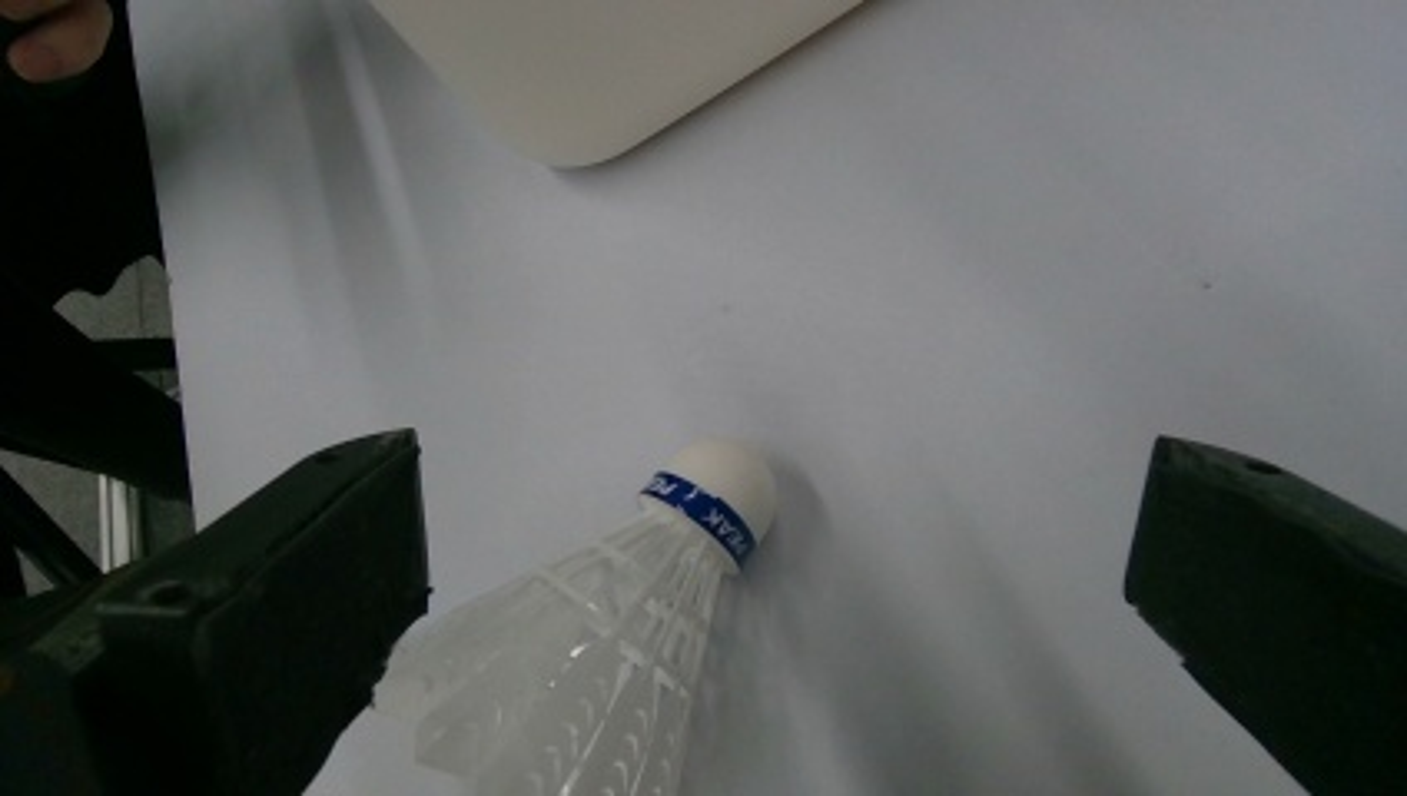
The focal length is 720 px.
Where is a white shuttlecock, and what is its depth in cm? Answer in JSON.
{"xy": [539, 688], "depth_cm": 11.9}
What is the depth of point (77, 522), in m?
1.279
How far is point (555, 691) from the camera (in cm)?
11.8
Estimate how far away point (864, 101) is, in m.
0.194
